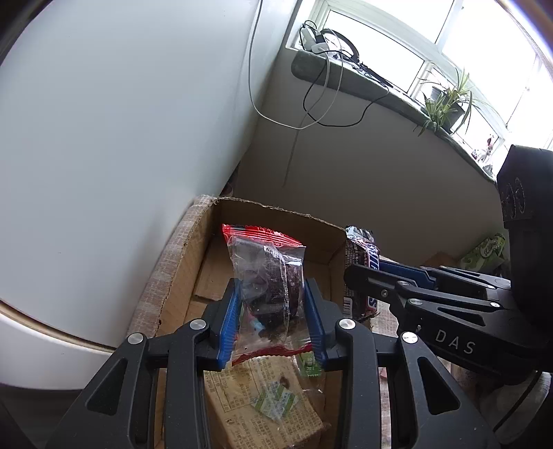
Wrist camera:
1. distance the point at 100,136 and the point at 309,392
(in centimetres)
Roughly 26.6 centimetres in a straight line.
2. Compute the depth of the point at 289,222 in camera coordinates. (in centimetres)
22.6 centimetres from the camera.
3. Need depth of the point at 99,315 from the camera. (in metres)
Maybe 0.117 metres.
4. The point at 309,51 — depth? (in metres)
Somewhere near 0.393 metres.
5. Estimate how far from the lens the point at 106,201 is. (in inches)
Estimated at 4.2 inches.
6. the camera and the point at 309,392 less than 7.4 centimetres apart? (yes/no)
No
